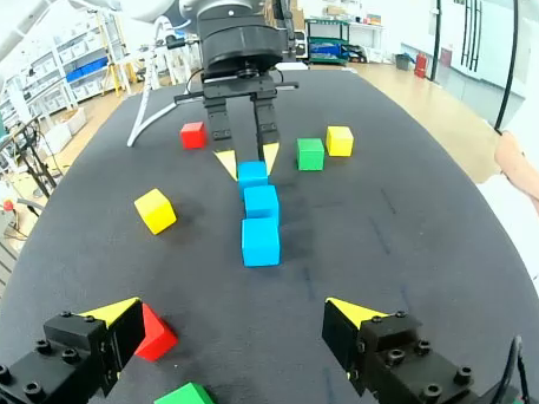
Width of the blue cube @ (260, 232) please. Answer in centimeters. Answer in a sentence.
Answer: The width across the blue cube @ (260, 232) works out to 2.9 cm.
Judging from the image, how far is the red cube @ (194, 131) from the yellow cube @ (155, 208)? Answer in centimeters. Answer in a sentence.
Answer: In the real scene, the red cube @ (194, 131) and the yellow cube @ (155, 208) are separated by 15.6 cm, point to point.
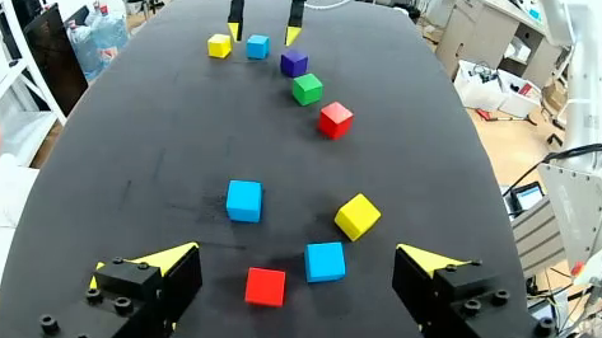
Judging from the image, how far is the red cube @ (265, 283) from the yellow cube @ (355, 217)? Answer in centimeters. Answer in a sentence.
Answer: In the real scene, the red cube @ (265, 283) and the yellow cube @ (355, 217) are separated by 10.3 cm, point to point.
